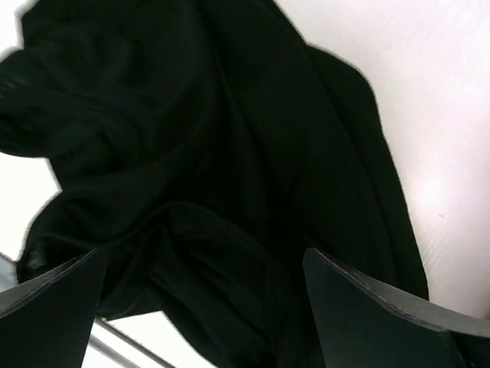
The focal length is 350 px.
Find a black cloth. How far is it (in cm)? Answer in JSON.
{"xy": [216, 147], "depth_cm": 19.5}
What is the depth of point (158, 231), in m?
0.20
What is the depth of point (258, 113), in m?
0.20
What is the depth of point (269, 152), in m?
0.21
